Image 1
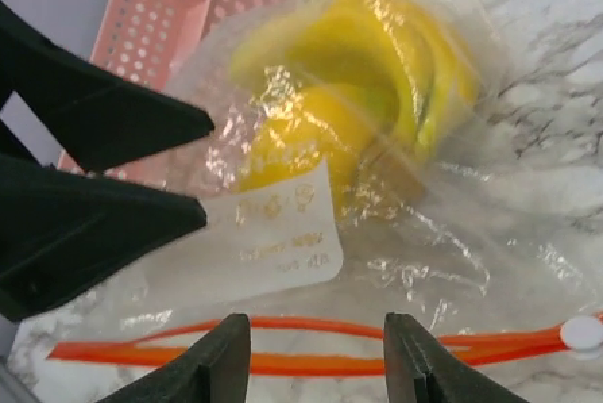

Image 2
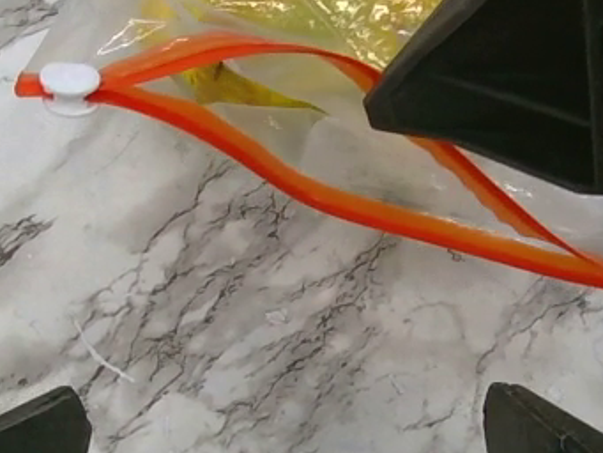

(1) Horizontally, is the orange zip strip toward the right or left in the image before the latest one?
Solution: right
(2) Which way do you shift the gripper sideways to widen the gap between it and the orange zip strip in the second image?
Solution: right
